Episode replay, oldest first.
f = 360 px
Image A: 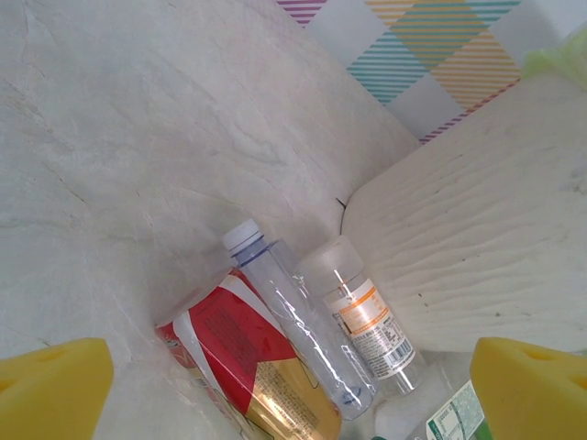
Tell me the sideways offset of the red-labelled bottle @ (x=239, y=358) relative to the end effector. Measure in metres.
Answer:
0.031 metres left
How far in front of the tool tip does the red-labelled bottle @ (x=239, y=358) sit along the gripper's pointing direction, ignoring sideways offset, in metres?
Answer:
~0.097 metres
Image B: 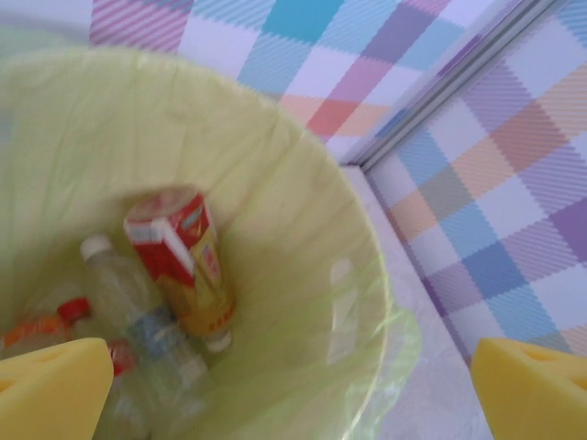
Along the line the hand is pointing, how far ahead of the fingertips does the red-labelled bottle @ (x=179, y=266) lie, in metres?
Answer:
~0.203 metres
